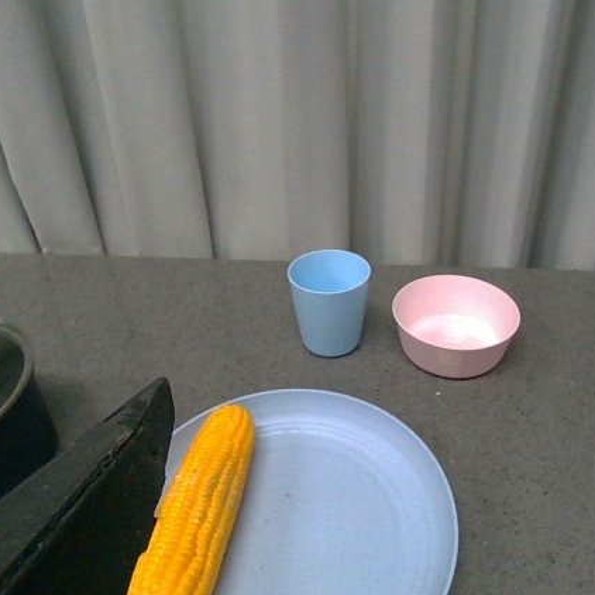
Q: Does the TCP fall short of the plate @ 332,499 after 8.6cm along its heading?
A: yes
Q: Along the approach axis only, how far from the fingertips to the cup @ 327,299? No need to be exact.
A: 34cm
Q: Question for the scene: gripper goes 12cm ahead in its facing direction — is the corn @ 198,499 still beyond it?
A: yes
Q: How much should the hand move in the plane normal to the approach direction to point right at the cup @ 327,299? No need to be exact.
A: left: 3cm, down: 20cm
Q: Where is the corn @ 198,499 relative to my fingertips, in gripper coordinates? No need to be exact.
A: left: 10cm, down: 23cm, forward: 15cm
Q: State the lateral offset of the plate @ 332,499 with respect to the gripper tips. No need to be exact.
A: left: 2cm
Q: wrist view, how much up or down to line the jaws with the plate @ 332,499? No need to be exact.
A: down: 27cm
